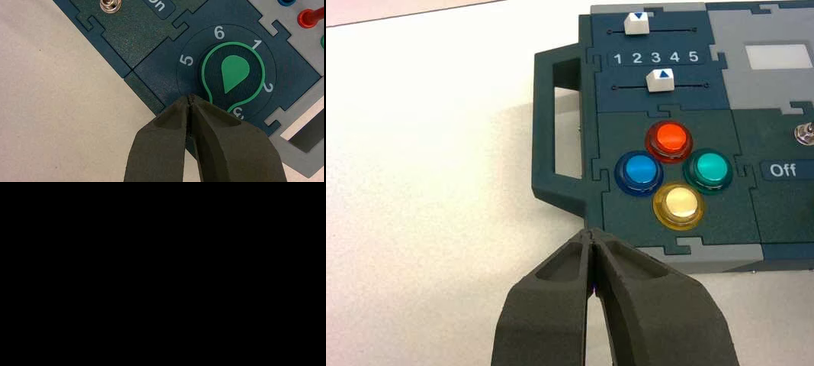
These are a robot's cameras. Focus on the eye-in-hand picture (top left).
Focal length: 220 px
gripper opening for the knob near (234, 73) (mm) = 41
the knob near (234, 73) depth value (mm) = 137
